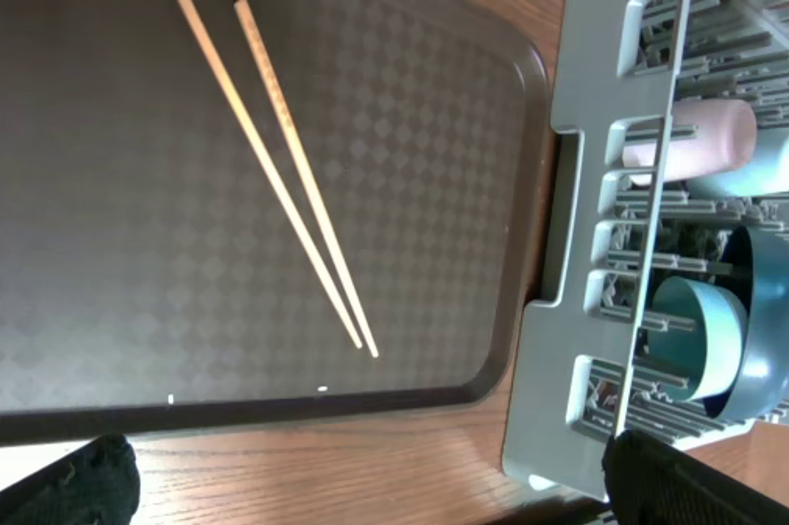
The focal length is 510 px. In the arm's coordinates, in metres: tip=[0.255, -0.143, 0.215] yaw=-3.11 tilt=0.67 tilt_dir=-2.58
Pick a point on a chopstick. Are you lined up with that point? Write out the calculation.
Chopstick: pixel (272, 77)
Going straight down, the gripper lands at: (136, 295)
Error right in the image ≈ 0.080 m
Error up in the image ≈ 0.127 m
Image right, in the arm's axes = (cos(yaw), sin(yaw)) = (cos(-3.11), sin(-3.11)) = (-1.000, -0.032)
Image up, in the arm's axes = (-sin(yaw), cos(yaw)) = (0.032, -1.000)
Move = error right × image right + error up × image up = 0.080 × (-1.000, -0.032) + 0.127 × (0.032, -1.000) = (-0.076, -0.130) m
Target = tip + move = (0.255, -0.143) + (-0.076, -0.130) = (0.179, -0.273) m
Length of the move = √((-0.076)² + (-0.130)²) = 0.151 m
Lined up (within 0.02 m)? 0.151 ≥ 0.02, so no
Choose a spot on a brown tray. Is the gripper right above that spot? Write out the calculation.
Brown tray: pixel (91, 282)
Going straight down, the gripper lands at: (136, 295)
Error right in the image ≈ -0.022 m
Error up in the image ≈ 0.009 m
Image right, in the arm's axes = (cos(yaw), sin(yaw)) = (cos(-3.11), sin(-3.11)) = (-1.000, -0.032)
Image up, in the arm's axes = (-sin(yaw), cos(yaw)) = (0.032, -1.000)
Move = error right × image right + error up × image up = -0.022 × (-1.000, -0.032) + 0.009 × (0.032, -1.000) = (0.022, -0.008) m
Target = tip + move = (0.255, -0.143) + (0.022, -0.008) = (0.277, -0.151) m
Length of the move = √(0.022² + (-0.008)²) = 0.023 m
Lined up (within 0.02 m)? 0.023 ≥ 0.02, so no
